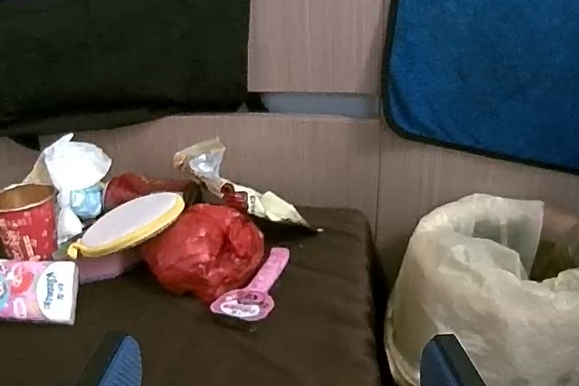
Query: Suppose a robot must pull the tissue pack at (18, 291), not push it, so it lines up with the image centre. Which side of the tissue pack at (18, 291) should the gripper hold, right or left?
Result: right
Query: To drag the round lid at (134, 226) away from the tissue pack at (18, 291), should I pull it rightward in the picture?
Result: yes
